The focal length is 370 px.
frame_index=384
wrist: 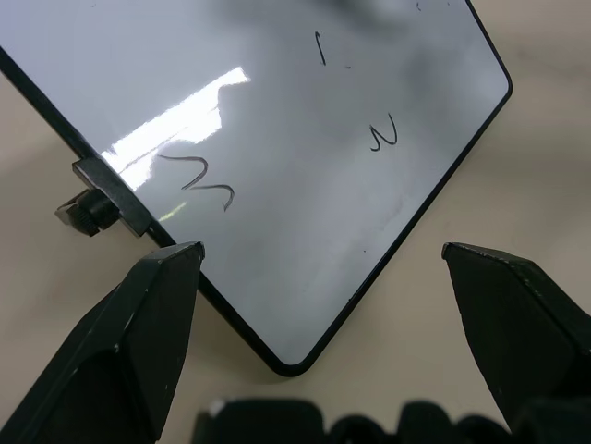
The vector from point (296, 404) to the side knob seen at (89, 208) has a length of 9.1 centimeters.
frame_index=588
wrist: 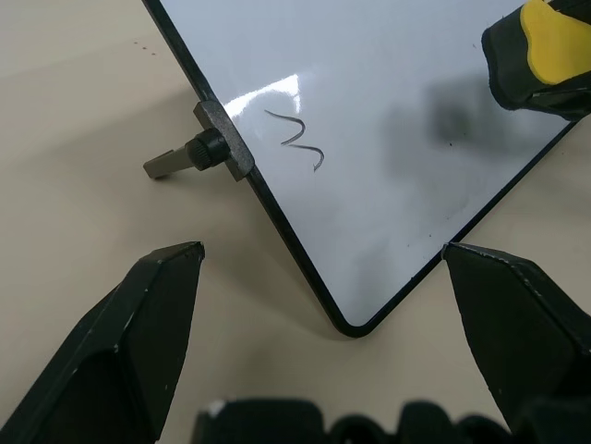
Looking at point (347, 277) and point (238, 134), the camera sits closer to point (238, 134).
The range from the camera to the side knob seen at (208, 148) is 11.3 centimeters.
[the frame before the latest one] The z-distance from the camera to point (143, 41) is 13.7 centimeters.
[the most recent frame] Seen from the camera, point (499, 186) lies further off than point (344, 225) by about 4.4 centimeters.
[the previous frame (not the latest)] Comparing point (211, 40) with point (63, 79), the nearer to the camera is point (63, 79).
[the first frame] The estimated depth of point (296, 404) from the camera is 5.6 centimeters.
